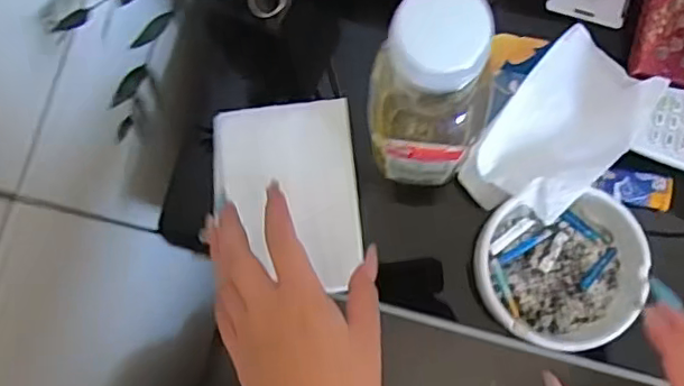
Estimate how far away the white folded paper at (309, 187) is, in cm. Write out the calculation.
Opposite edges: (328, 99), (329, 293)
True size ≈ 13.2 cm
Size in the image = √((329 − 328)² + (293 − 99)²) = 194 px
Focal length ≈ 640 px
Depth = focal length × true size / size in the image = 640 × 13.2 / 194 = 43.5 cm
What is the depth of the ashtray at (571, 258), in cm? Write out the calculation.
Opposite edges: (473, 270), (650, 270)
True size ≈ 11.2 cm
Size in the image = 650 − 473 = 177 px
Depth = focal length × true size / size in the image = 640 × 11.2 / 177 = 40.5 cm
